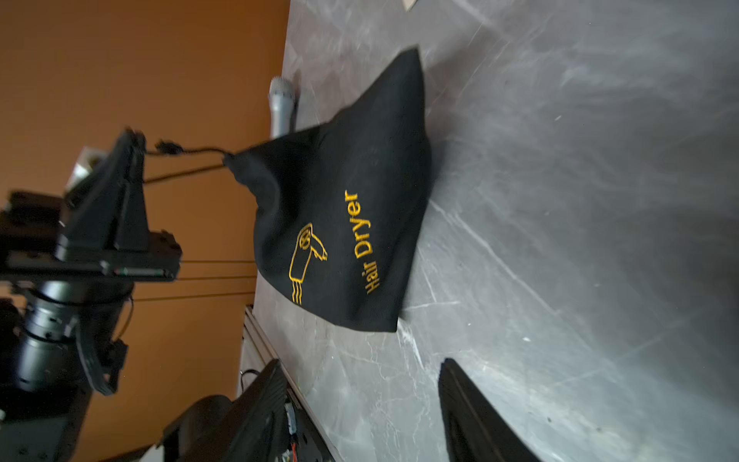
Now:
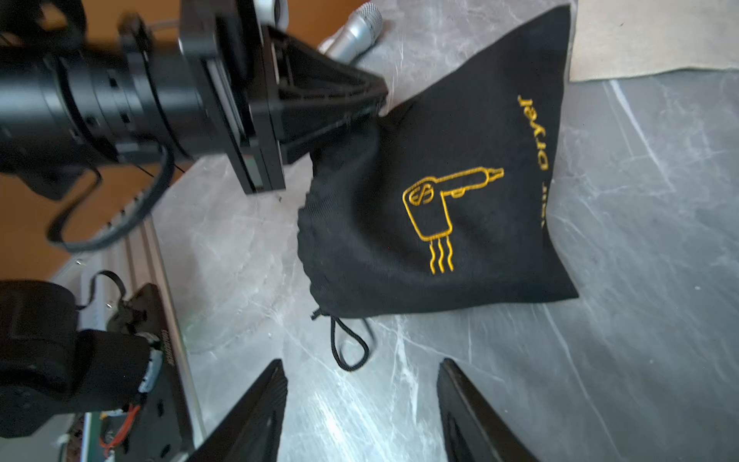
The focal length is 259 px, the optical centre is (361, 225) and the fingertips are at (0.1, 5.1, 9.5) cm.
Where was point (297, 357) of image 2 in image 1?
[350, 363]
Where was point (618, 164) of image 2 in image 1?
[465, 55]
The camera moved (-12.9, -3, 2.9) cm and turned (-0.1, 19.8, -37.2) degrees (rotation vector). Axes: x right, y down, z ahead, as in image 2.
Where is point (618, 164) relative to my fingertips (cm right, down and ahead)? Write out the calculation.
In image 1: (465, 55)
Lens distortion: small
Without the rotation = (465, 55) rotated by (0.1, -19.8, 37.2) degrees = (446, 135)
Parallax in x = 446 - 618 = -172 px
Pixels from centre = 446 - 361 = 85 px
Depth = (focal length * move right - pixels from centre * move ahead) / parallax = (259 * (-12.9) - 85 * 2.9) / (-172) = (-3341.1 - 246.5) / (-172) = -3587.6 / (-172) = 20.9 cm
Right of the camera: about 20.9 cm
Down from the camera: about -4.6 cm
From the fingertips = (right, down, depth) - fingertips = (20.9, -4.6, 20.9) - (0.1, 5.1, 9.5) = (20.8, -9.7, 11.4) cm
Between the fingers? no
